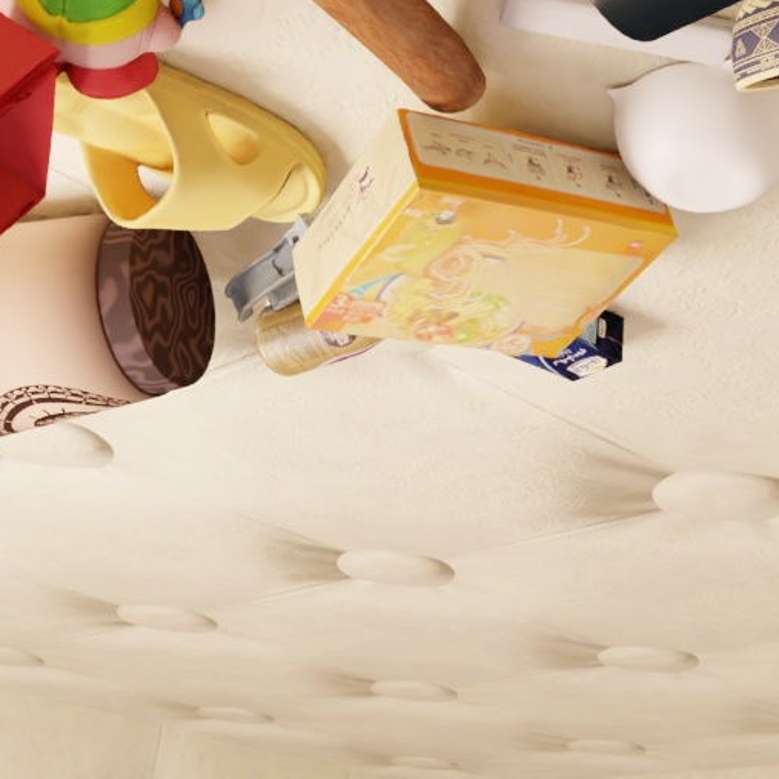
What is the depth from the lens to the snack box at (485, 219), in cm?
88.9
